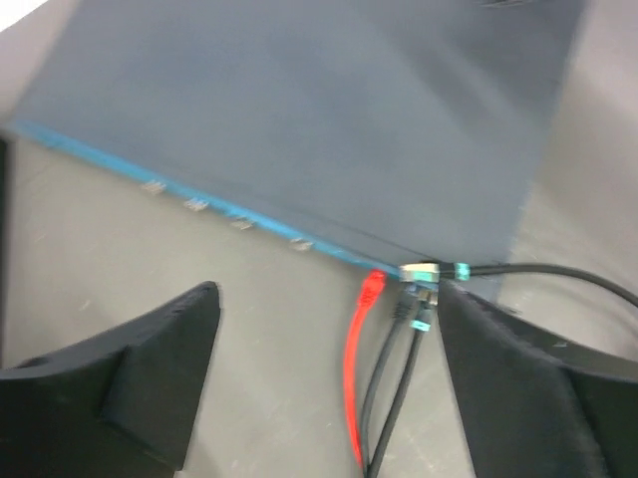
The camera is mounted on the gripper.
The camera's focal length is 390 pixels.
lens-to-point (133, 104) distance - 0.336 metres.
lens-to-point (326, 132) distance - 0.312 metres.
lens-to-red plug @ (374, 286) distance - 0.294 metres.
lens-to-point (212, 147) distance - 0.319 metres.
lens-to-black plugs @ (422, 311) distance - 0.283 metres.
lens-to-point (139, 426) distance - 0.087 metres.
